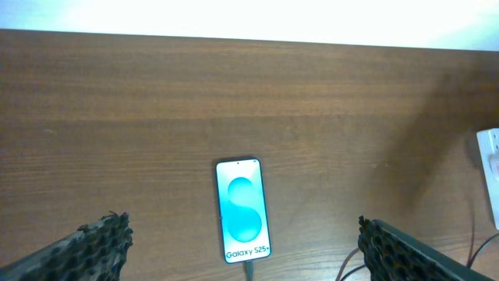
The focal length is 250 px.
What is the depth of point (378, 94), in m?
0.511
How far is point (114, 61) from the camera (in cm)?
41.5
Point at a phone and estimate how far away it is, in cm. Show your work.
Pixel: (239, 182)
Edge pixels: (237, 160), (248, 260)
Size in the image = sqrt((248 - 237)**2 + (260 - 160)**2) = 101 px
Real size ~ 15.8 cm
Depth = focal length * real size / size in the image = 250 * 15.8 / 101 = 39.1 cm
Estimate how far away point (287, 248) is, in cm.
41.9
